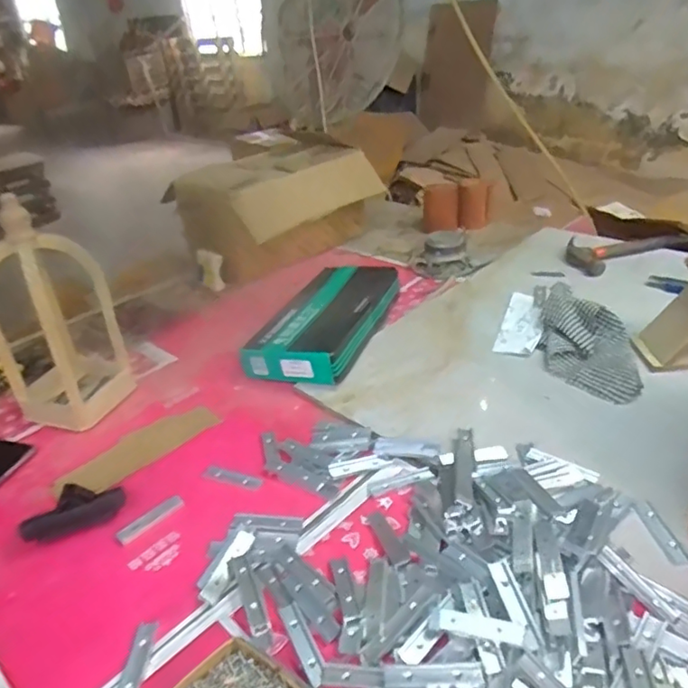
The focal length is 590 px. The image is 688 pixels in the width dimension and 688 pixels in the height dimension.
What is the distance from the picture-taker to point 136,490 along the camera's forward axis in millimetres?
681

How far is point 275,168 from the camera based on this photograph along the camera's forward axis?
118.0cm

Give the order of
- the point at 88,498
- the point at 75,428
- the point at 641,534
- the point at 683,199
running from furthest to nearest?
the point at 683,199 > the point at 75,428 > the point at 88,498 > the point at 641,534

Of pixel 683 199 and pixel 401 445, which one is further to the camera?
pixel 683 199

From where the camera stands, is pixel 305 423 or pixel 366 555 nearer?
pixel 366 555

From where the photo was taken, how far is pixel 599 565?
1.745 ft

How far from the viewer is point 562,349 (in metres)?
0.826

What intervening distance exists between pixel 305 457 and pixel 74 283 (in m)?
0.964

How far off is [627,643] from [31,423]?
0.761 meters

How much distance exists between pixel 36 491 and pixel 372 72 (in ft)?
4.888

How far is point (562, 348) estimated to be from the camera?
828 millimetres

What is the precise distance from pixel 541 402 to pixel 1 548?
653 millimetres

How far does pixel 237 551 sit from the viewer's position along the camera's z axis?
592 mm

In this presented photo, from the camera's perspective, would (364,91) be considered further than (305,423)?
Yes

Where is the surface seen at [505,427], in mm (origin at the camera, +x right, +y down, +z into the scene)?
(200, 104, 726)

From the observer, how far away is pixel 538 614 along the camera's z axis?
0.503m

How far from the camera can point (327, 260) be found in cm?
122.6

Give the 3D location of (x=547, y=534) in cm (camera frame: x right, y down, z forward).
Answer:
(19.3, 18.1, 55.5)

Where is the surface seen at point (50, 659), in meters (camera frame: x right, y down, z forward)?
(-0.262, 0.282, 0.522)

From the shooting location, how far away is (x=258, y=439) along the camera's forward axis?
76.1 cm

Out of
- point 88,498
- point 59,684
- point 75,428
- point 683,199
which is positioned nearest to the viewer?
point 59,684

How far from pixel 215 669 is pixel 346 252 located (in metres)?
0.930

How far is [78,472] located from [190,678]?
0.358 meters
